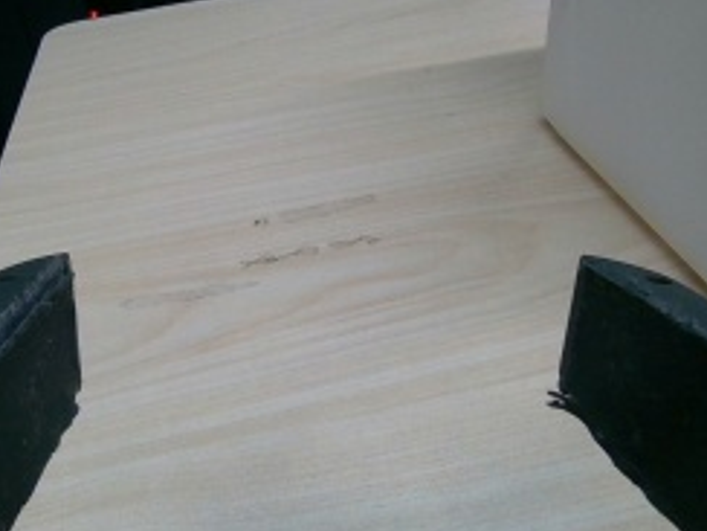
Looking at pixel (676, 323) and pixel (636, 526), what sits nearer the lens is pixel (676, 323).
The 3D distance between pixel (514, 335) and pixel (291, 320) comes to 0.08 metres.
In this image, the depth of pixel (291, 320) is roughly 0.23 metres.
